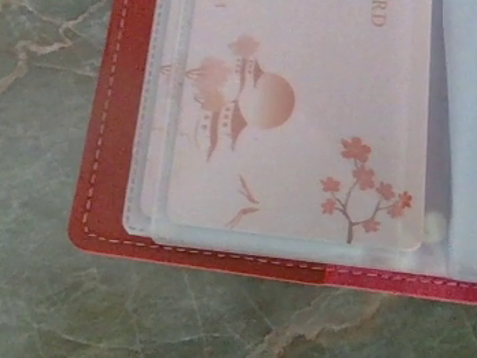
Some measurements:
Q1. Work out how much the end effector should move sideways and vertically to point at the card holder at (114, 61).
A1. Left 30 mm; up 26 mm

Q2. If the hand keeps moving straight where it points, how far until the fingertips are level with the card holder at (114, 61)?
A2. 58 mm

